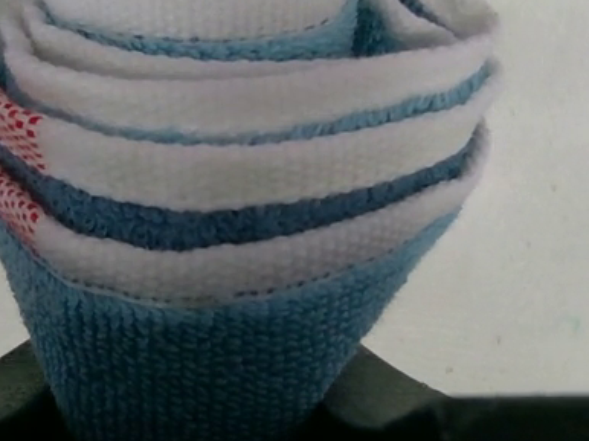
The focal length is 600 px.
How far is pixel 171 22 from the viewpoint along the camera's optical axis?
0.060 metres

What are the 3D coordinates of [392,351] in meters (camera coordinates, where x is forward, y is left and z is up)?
(0.329, -0.051, -0.069)

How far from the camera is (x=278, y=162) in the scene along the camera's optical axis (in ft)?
0.197

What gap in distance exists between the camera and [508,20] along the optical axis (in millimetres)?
258

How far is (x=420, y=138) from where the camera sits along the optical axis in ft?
0.220

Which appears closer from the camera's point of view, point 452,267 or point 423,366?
point 452,267

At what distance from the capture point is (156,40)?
2.39 inches

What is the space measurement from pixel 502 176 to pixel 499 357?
4.16 inches

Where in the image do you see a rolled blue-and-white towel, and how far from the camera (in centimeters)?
[226,167], 5.9 centimeters

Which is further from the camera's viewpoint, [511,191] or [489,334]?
[489,334]

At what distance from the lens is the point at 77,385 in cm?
6.9

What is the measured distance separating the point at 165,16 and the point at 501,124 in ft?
0.803

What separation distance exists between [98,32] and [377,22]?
0.035 metres

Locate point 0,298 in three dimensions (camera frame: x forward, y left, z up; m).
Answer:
(0.296, 0.151, -0.040)

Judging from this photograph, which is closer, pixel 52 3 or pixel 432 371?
pixel 52 3

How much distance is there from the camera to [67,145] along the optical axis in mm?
59

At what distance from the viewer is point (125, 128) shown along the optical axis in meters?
0.060

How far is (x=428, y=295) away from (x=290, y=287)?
26.2cm
